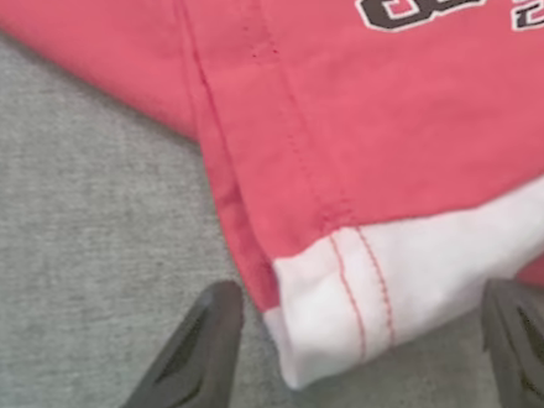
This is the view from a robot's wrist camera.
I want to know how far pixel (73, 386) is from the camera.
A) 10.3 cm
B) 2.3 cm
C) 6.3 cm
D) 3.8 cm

A) 10.3 cm

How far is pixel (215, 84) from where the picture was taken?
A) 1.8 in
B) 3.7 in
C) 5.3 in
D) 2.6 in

C) 5.3 in

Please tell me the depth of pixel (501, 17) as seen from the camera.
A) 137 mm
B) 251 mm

A) 137 mm

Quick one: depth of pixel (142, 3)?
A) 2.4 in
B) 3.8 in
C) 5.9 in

C) 5.9 in

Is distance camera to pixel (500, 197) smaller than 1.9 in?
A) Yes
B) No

B) No

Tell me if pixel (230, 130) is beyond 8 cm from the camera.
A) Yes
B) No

A) Yes

